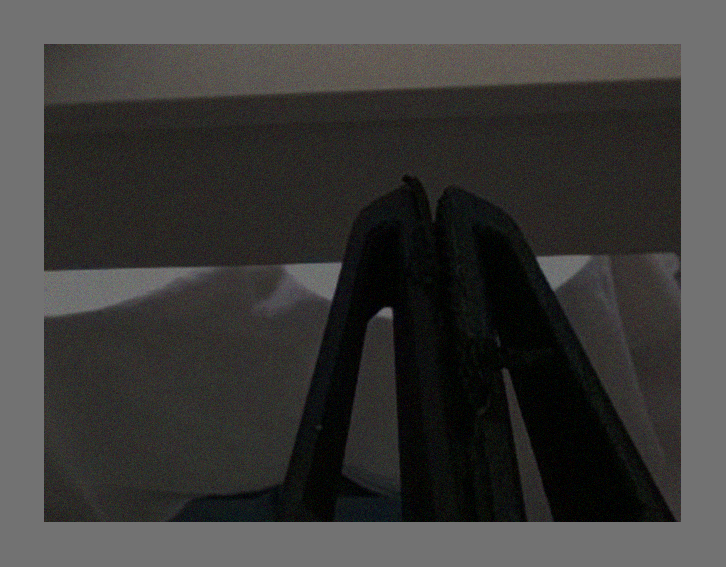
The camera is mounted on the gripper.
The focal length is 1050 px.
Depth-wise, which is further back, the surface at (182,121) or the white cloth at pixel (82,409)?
the white cloth at pixel (82,409)
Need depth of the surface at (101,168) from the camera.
43.3 centimeters
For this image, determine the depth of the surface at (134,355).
70.1 centimeters
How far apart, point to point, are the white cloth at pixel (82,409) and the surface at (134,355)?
6.1 centimeters
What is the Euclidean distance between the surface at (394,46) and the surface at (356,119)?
3.5 centimeters
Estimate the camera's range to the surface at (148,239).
46.5 centimeters
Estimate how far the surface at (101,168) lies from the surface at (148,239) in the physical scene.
4.4 centimeters
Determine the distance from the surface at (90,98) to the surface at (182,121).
3.7 centimeters
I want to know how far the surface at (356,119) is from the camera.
41.3 centimeters
